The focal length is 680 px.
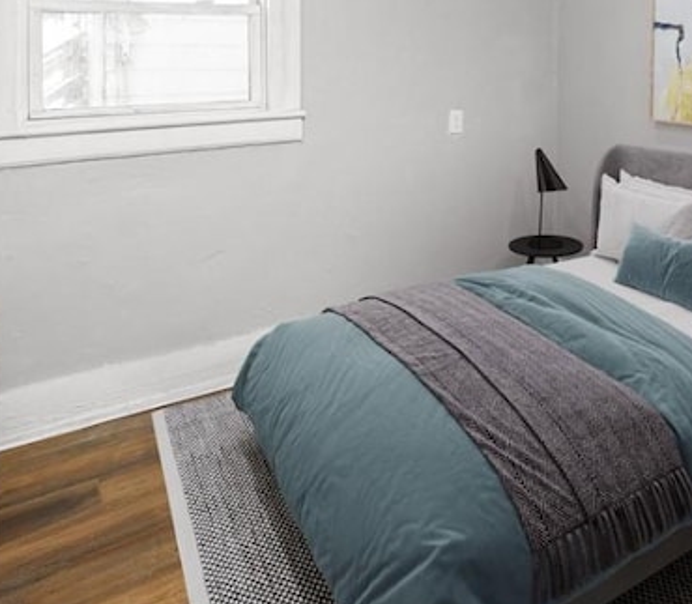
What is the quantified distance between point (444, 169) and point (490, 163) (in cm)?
32

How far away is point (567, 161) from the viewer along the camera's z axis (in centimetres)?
387

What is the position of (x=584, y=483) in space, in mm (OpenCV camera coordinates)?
(573, 431, 1646)

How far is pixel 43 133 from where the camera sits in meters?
2.61

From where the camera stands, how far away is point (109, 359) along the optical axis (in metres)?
2.97

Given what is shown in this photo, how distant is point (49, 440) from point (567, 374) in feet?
6.81

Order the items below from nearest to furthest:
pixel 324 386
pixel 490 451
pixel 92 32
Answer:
pixel 490 451, pixel 324 386, pixel 92 32

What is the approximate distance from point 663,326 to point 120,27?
2423 millimetres

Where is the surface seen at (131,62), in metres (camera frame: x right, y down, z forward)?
(-0.91, -1.02, 2.83)

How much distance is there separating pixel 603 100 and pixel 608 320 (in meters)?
1.80

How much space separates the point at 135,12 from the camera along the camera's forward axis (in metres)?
2.76

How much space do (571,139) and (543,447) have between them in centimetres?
262

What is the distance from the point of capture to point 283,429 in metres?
2.11

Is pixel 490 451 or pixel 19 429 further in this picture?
pixel 19 429

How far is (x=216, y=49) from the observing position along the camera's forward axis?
9.80 feet

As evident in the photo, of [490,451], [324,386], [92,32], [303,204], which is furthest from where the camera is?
[303,204]

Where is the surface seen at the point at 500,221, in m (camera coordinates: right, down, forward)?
(0.89, -0.47, 3.87)

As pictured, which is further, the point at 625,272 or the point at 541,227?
the point at 541,227

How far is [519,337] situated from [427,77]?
1.82m

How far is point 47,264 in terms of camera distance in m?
2.75

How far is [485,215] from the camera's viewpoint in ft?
12.5

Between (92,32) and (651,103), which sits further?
(651,103)

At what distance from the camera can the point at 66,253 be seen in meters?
2.78
